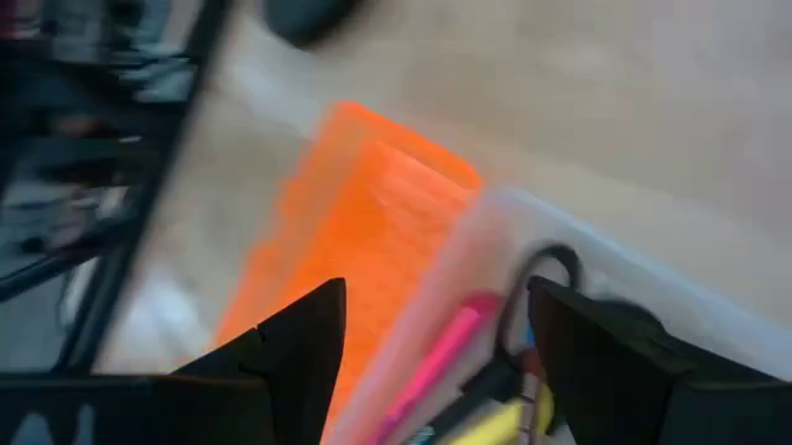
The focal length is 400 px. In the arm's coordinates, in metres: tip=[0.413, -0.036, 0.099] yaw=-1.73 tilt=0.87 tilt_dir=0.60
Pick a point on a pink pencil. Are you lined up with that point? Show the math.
Pink pencil: at (479, 304)
Going straight down, the gripper lands at: (559, 302)
Offset right in the image ≈ -0.037 m
Offset up in the image ≈ -0.001 m
Image right, in the arm's axes = (cos(yaw), sin(yaw)) = (cos(-1.73), sin(-1.73)) = (-0.159, -0.987)
Image up, in the arm's axes = (-sin(yaw), cos(yaw)) = (0.987, -0.159)
Move = offset right × image right + offset up × image up = -0.037 × (-0.159, -0.987) + (-0.001) × (0.987, -0.159) = (0.005, 0.037) m
Goal = tip + move = (0.413, -0.036) + (0.005, 0.037) = (0.418, 0.001) m
Length of the move = √(0.005² + 0.037²) = 0.037 m
Lined up (within 0.02 m)? 0.037 ≥ 0.02, so no
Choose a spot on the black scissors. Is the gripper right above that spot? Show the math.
Black scissors: at (496, 382)
Going straight down, the gripper lands at: (559, 302)
Offset right in the image ≈ -0.024 m
Offset up in the image ≈ -0.035 m
Image right, in the arm's axes = (cos(yaw), sin(yaw)) = (cos(-1.73), sin(-1.73)) = (-0.159, -0.987)
Image up, in the arm's axes = (-sin(yaw), cos(yaw)) = (0.987, -0.159)
Move = offset right × image right + offset up × image up = -0.024 × (-0.159, -0.987) + (-0.035) × (0.987, -0.159) = (-0.031, 0.029) m
Goal = tip + move = (0.413, -0.036) + (-0.031, 0.029) = (0.382, -0.007) m
Length of the move = √((-0.031)² + 0.029²) = 0.042 m
Lined up (within 0.02 m)? 0.042 ≥ 0.02, so no
